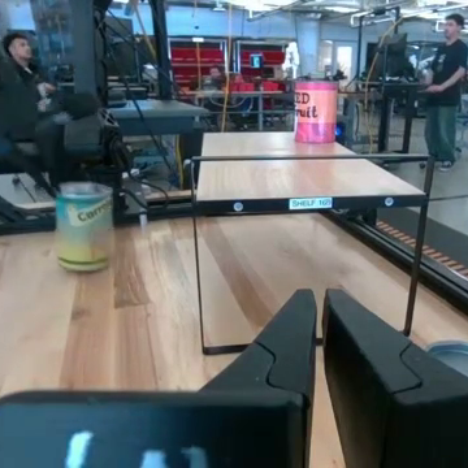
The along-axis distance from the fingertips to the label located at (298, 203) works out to 24.1cm.
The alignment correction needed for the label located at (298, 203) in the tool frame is 0.3cm to the right and 4.1cm down.
